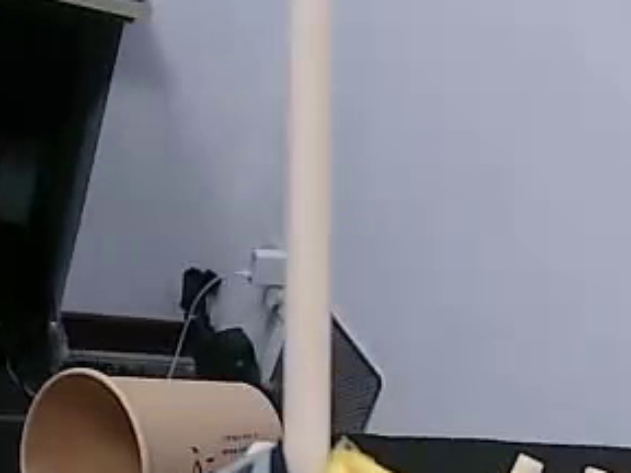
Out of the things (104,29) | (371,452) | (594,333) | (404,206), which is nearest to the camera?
(371,452)

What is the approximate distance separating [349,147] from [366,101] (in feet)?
0.20

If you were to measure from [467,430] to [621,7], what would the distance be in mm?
423

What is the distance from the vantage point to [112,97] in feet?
4.77

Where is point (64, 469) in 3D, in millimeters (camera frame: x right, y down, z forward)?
(-101, 94, 400)

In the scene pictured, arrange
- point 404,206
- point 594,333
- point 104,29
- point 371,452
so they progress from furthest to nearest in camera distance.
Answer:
point 104,29 → point 404,206 → point 594,333 → point 371,452

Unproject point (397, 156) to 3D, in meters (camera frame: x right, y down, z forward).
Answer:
(0.092, -0.089, 1.117)

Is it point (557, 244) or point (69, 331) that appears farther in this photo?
point (69, 331)

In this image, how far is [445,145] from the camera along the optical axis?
1.05 m

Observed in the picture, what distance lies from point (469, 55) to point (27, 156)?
0.71m

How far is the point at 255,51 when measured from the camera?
1.44 m

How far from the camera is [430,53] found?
108.1cm

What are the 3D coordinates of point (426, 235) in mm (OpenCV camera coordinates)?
(119, -1, 1063)

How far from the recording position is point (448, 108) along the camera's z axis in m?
1.05

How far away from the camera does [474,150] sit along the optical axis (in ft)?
3.30

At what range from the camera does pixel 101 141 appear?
4.821 feet

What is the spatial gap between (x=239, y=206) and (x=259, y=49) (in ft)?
0.74

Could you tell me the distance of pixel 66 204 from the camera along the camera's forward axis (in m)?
1.48

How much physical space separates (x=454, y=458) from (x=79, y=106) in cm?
103.0

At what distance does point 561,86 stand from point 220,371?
26.08 inches

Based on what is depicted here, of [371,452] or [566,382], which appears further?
[566,382]

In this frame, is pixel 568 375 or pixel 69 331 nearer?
pixel 568 375

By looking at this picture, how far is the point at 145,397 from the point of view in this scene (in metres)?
0.39
